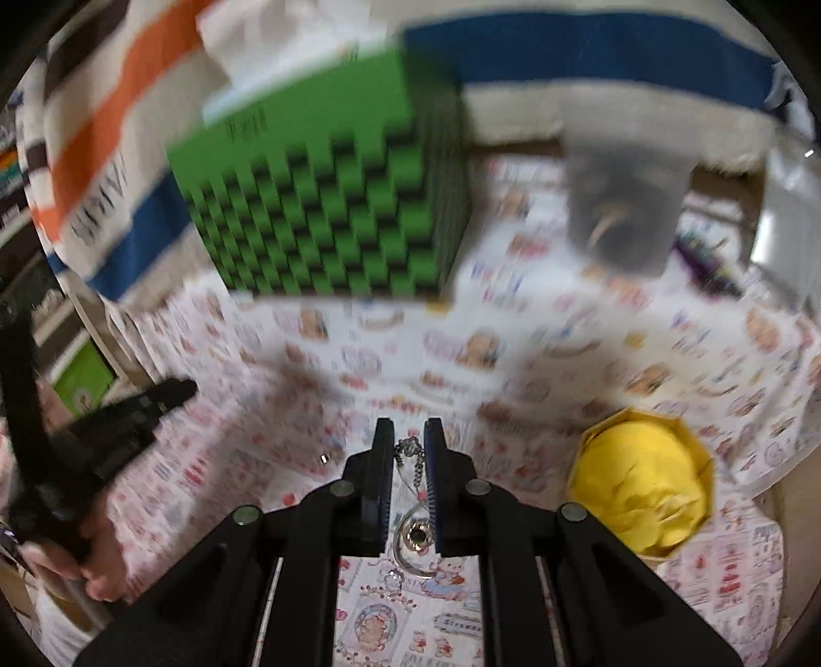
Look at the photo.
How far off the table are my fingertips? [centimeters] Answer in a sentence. The drop is 12.1 centimetres.
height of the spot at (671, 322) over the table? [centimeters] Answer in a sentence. It's 12.9 centimetres up.
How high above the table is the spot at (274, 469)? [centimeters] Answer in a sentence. It's 0.0 centimetres up.
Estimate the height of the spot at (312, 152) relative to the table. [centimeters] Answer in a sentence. It's 22.7 centimetres up.
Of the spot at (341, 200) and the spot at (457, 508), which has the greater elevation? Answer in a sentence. It's the spot at (341, 200).
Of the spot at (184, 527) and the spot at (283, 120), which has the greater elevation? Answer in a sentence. The spot at (283, 120) is higher.
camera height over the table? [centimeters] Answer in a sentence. The camera is at 23.3 centimetres.
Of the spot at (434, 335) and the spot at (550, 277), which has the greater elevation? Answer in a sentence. The spot at (550, 277) is higher.
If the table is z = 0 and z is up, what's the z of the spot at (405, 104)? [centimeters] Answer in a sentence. It's 24.0 centimetres up.
